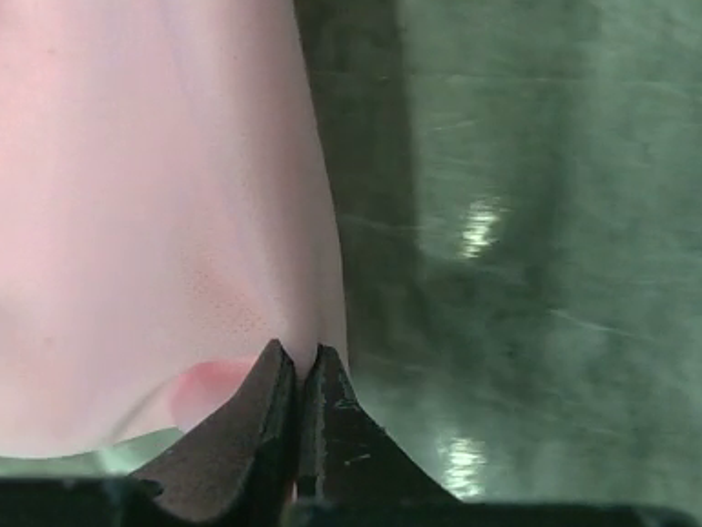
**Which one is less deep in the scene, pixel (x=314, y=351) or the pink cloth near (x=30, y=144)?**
pixel (x=314, y=351)

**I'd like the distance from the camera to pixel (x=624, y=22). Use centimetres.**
about 14.7 centimetres

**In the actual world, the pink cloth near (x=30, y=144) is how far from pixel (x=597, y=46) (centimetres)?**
about 14.3 centimetres

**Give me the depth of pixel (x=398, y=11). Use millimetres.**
about 163 millimetres

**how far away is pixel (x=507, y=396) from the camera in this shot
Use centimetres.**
about 16.6 centimetres

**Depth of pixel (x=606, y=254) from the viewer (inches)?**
about 6.1 inches

